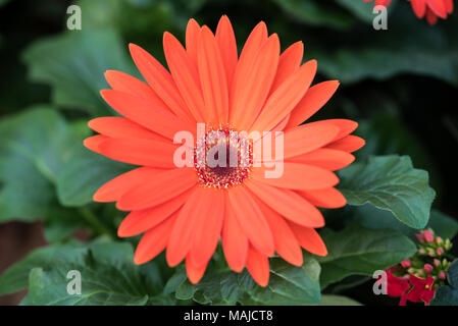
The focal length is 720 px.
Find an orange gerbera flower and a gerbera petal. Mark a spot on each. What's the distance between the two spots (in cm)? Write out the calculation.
Orange gerbera flower: at (221, 187), depth ≈ 24.5 cm
Gerbera petal: at (243, 68), depth ≈ 23.7 cm
Gap in the image plane ≈ 4.0 cm
Depth gap = 24.5 - 23.7 = 0.8 cm
Straight-line distance = √(gap in the image plane² + depth gap²) = √(4.0² + 0.8²) = 4.1 cm
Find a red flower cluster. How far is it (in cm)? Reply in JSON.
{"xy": [410, 288], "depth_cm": 25.5}
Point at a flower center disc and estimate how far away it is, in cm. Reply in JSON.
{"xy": [222, 158], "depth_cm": 26.4}
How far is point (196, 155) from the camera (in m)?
0.253
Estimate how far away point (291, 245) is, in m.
0.219
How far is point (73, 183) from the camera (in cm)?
29.3
